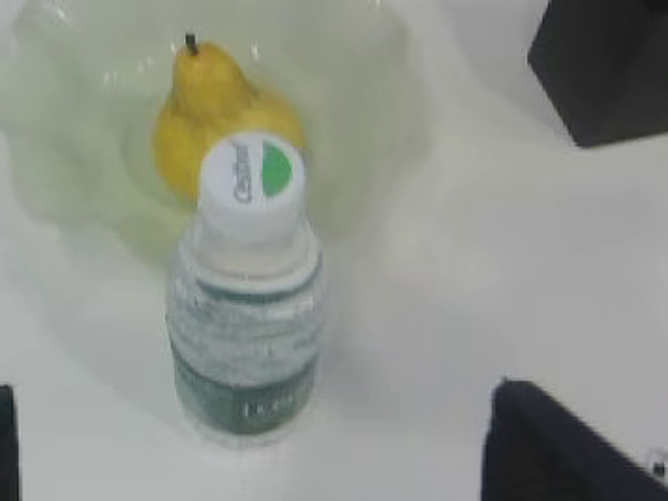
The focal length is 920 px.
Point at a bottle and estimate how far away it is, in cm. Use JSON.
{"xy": [246, 274], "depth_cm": 28.9}
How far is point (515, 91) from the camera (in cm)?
52.1
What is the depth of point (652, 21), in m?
0.418
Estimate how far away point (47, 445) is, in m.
0.406
